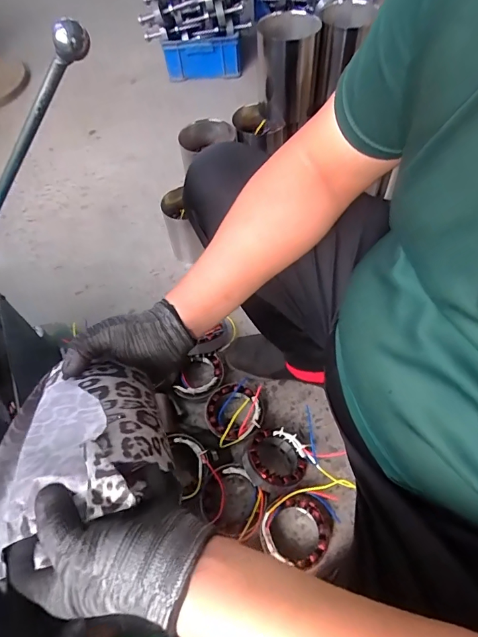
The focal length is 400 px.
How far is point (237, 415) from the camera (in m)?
0.79
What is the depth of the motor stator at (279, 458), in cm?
74.9
